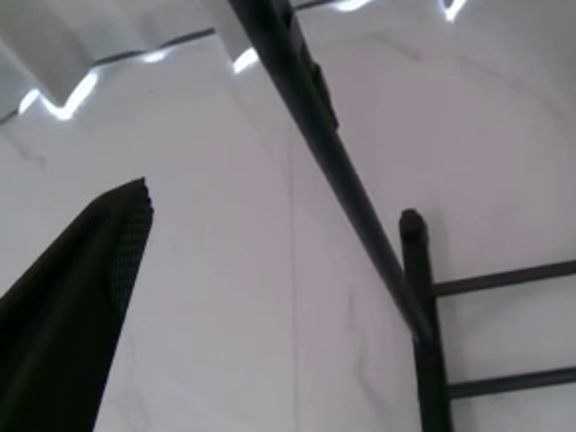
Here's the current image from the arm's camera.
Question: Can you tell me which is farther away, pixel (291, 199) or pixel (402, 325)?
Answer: Pixel (291, 199).

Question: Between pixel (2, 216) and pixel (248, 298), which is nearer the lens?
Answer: Pixel (248, 298).

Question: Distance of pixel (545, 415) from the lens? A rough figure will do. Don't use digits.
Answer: Seventy-four centimetres.

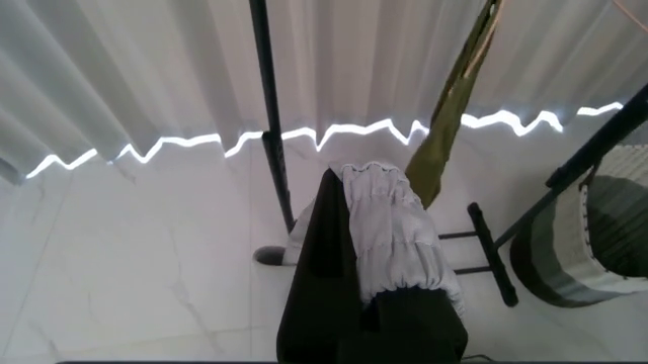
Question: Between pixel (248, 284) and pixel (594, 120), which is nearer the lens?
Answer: Pixel (248, 284).

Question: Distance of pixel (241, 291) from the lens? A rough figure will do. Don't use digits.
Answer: One hundred fourteen centimetres.

